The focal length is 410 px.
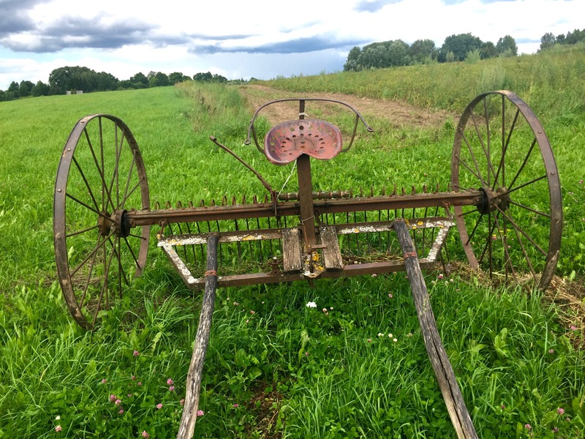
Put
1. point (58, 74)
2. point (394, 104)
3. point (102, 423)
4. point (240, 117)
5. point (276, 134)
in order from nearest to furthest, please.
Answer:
1. point (102, 423)
2. point (276, 134)
3. point (240, 117)
4. point (394, 104)
5. point (58, 74)

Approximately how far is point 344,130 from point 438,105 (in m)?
2.83

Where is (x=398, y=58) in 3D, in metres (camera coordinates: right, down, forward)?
(10.26, -15.65, 39.81)

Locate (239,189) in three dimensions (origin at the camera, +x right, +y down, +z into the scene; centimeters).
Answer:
(-63, -36, 489)

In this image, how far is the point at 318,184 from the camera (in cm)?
481

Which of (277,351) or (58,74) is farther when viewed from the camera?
(58,74)

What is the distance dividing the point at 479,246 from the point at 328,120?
258 inches

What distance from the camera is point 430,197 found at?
2.66 m

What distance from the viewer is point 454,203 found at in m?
2.74

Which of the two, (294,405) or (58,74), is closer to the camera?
(294,405)

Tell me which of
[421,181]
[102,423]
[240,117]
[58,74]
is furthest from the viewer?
[58,74]

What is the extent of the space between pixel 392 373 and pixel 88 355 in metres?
1.66

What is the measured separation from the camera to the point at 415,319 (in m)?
2.49

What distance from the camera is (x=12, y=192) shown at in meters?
5.13

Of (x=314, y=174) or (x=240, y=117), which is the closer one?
(x=314, y=174)

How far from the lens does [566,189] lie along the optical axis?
4172 mm

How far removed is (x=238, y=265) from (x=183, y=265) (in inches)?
29.2

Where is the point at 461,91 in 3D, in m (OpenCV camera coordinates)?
(4.03, -3.05, 9.76)

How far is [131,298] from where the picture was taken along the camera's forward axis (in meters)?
2.94

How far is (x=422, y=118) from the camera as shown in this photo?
8914mm

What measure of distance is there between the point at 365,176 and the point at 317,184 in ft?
2.29

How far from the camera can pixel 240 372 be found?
2250 mm

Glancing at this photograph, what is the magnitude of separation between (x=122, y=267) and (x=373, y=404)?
226 cm
